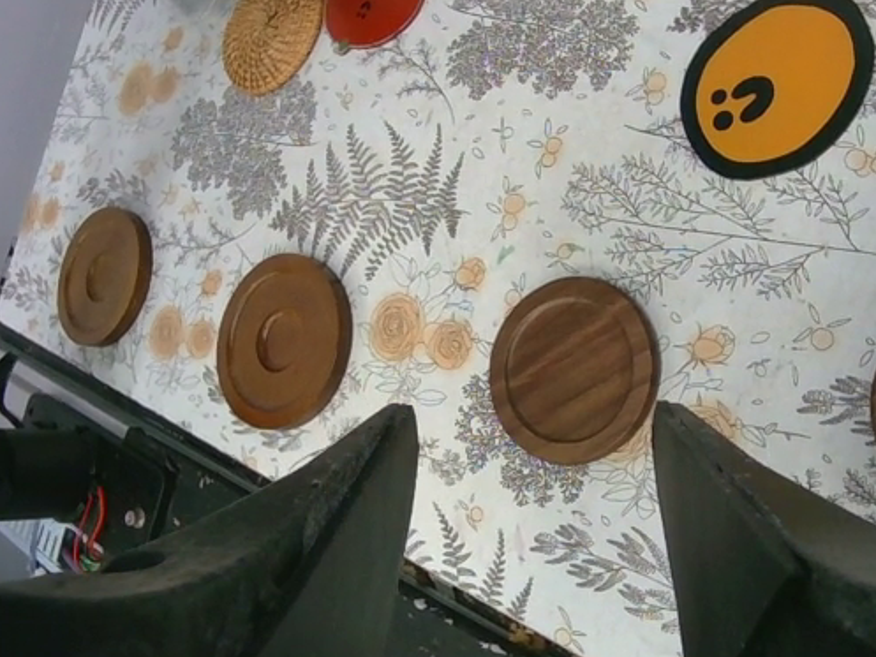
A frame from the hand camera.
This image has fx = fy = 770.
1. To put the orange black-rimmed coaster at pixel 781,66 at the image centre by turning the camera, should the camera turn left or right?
right
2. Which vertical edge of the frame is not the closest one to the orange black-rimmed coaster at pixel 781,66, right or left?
left
